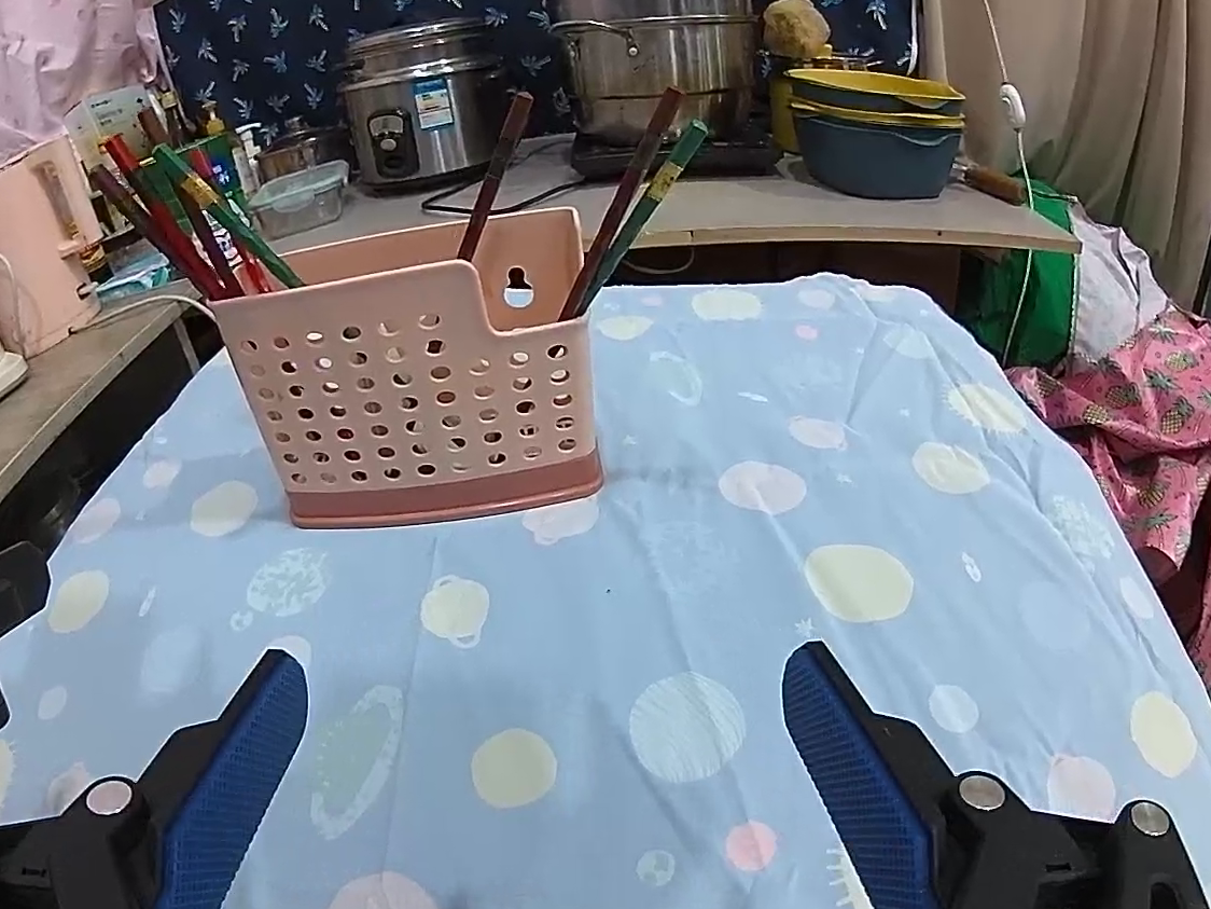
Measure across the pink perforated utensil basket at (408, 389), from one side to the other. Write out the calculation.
Physical size: about 15.9 cm
Edges: (391, 232), (428, 521)
Size in pixels = sqrt((428 - 391)^2 + (521 - 232)^2) = 291 px
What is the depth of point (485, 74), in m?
0.859
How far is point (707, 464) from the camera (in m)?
0.373
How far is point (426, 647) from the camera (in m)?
0.297
